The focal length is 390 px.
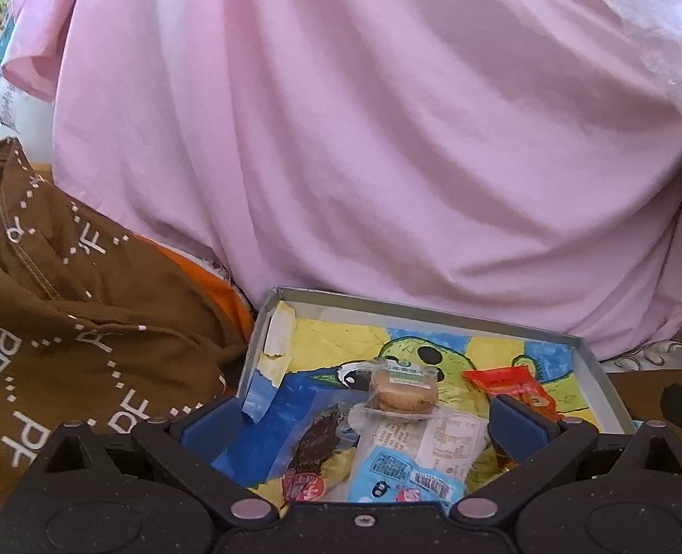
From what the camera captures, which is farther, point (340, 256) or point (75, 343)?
point (340, 256)

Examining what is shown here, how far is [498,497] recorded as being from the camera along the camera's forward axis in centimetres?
5.9

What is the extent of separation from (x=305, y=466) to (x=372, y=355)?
0.140m

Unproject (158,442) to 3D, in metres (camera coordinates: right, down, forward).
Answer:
(-0.046, 0.040, 0.081)

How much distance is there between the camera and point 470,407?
31.1cm

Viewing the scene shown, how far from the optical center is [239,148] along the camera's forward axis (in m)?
0.323

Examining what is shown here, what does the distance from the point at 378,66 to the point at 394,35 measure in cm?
3.7

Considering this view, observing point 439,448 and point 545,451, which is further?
point 439,448

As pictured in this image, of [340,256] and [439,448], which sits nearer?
[439,448]

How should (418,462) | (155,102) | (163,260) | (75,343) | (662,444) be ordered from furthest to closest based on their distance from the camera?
(155,102), (163,260), (418,462), (75,343), (662,444)

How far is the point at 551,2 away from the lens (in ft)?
0.978

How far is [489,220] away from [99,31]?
1.402 feet

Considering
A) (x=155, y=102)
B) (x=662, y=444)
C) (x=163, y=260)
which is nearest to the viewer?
(x=662, y=444)

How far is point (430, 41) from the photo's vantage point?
311 mm

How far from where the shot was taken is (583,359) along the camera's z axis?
36.4 cm

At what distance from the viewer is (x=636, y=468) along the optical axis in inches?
2.23

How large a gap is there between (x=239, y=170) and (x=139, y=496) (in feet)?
0.974

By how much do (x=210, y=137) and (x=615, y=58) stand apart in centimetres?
43.9

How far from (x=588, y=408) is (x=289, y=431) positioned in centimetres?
30.2

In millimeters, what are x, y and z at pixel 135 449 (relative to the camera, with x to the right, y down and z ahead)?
(-53, 43, 81)

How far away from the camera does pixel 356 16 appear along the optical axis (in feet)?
0.964

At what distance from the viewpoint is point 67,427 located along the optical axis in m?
0.079

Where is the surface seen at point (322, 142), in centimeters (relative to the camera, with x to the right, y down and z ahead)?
(-1.7, -11.7, 32.4)
